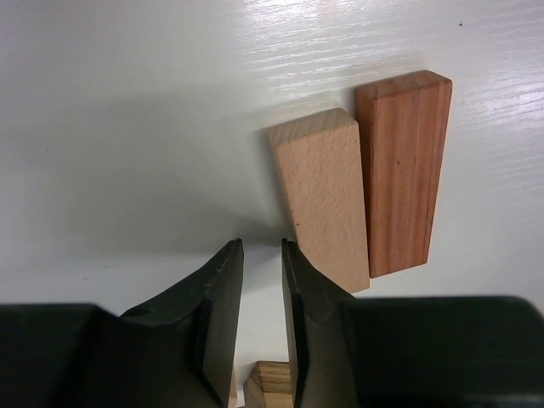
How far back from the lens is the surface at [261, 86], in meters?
Looks like 0.112m.
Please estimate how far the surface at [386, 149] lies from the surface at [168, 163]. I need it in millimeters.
About 79mm, straight-line.
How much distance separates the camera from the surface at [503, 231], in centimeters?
Roughly 18.1cm.
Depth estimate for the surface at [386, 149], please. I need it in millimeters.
That's 120mm.
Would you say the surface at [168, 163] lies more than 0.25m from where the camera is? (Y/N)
N.
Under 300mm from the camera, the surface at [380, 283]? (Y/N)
Y.
